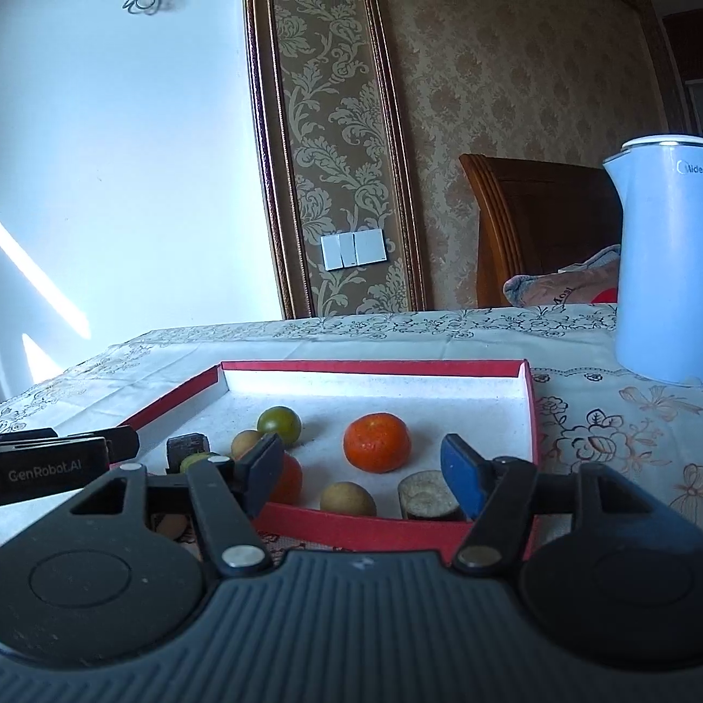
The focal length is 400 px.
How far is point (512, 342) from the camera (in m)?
0.46
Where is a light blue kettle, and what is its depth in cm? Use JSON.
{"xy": [684, 298], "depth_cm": 27.6}
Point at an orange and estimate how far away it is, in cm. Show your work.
Pixel: (378, 445)
Endpoints: (344, 450), (409, 436)
Span in the image = √((409 − 344)² + (450 − 436)²) = 66 px
Actual span ≈ 4.3 cm
Depth = focal length × actual span / span in the image = 400 × 4.3 / 66 = 26.1 cm
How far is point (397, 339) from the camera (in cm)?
53.1
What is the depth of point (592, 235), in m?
1.35
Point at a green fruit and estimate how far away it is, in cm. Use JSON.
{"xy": [279, 418], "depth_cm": 29.6}
